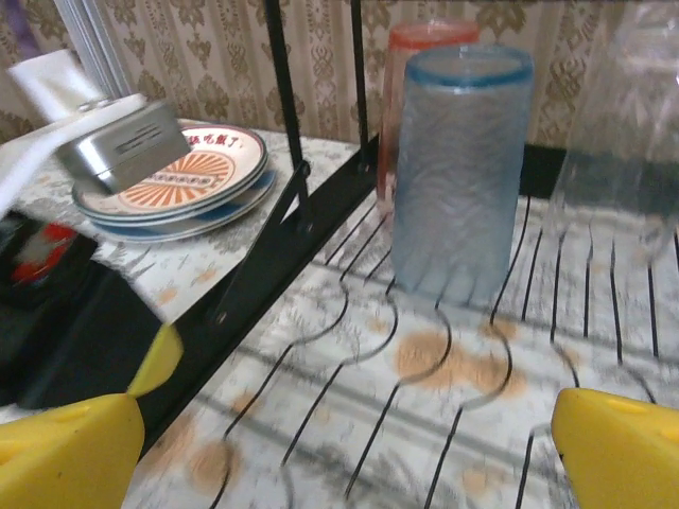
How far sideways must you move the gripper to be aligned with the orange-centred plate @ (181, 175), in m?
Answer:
Left: 0.17 meters
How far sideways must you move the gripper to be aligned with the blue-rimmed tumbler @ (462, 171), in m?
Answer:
Right: 0.07 meters
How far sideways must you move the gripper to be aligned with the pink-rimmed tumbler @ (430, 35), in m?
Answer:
Right: 0.06 meters
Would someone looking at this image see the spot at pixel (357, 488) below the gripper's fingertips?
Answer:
Yes
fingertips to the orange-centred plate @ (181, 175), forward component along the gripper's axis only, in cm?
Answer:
Around 38 centimeters
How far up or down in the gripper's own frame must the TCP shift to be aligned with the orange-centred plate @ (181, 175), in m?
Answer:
Down: 0.04 meters
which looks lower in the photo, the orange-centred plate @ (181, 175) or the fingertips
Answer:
The fingertips
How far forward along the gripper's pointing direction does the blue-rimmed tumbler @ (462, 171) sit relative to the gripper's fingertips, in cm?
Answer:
Around 16 centimeters
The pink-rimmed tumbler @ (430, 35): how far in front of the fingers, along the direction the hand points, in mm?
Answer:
Around 241 millimeters
